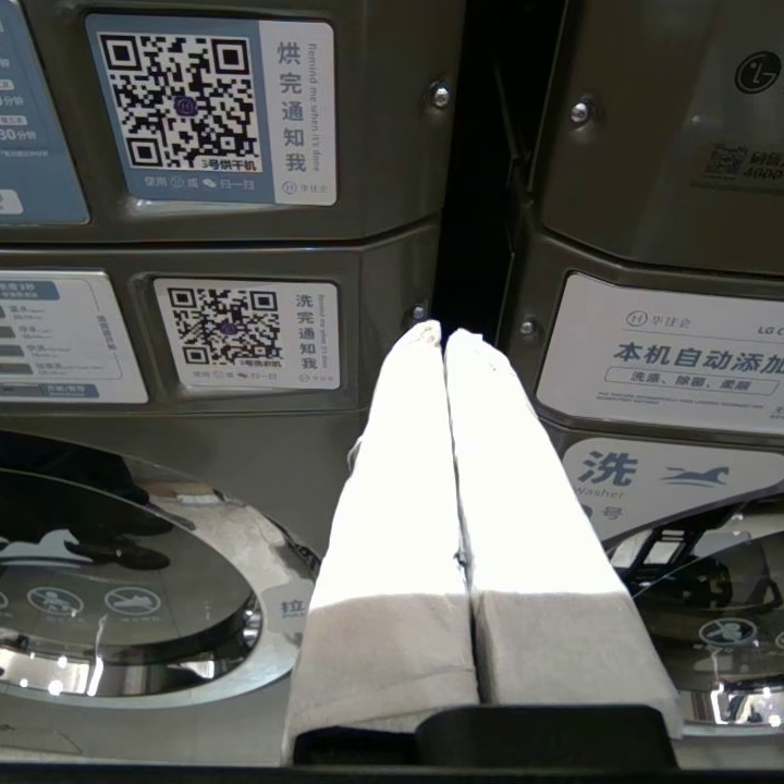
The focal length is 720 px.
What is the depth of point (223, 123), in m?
0.315
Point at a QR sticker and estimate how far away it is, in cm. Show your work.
Location: (246, 331)
Edge pixels: (167, 337), (339, 333)
Apparent span = √((339 − 167)² + (337 − 333)²) = 172 px
Real span ≈ 10.0 cm
Distance = focal length × real span ÷ apparent span = 720 × 10.0 ÷ 172 = 41.9 cm
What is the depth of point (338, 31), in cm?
28.7
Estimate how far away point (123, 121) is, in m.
0.313
